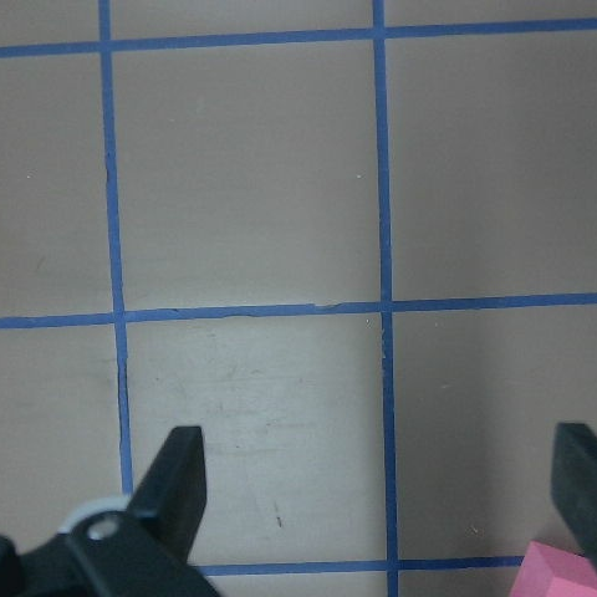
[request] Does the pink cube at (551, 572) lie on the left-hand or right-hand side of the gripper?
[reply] right
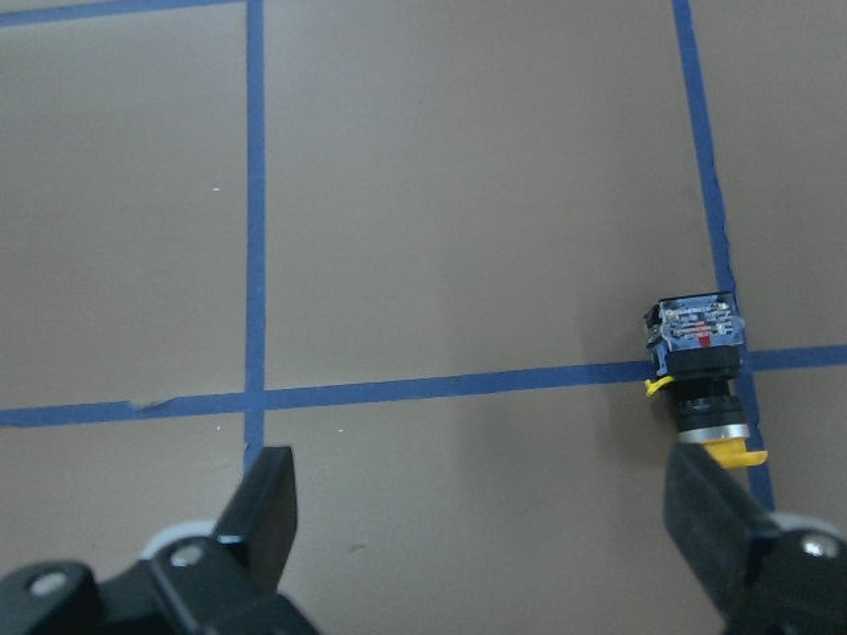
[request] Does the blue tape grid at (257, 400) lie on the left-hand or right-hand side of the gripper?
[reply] left
